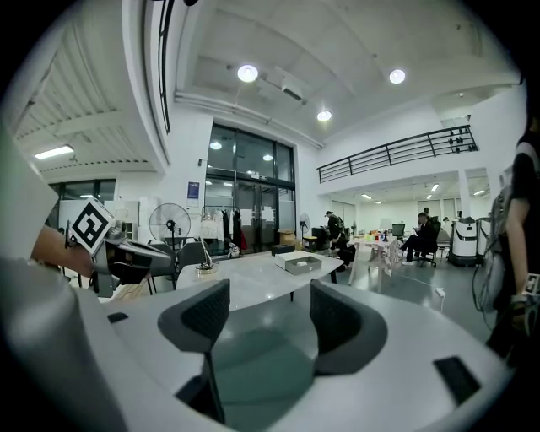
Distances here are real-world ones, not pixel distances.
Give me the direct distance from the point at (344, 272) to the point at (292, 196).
~11.7 ft
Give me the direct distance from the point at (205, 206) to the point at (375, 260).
~13.4 ft
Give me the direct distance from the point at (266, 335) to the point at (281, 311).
~1.3 ft
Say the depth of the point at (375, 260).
~5.7 ft
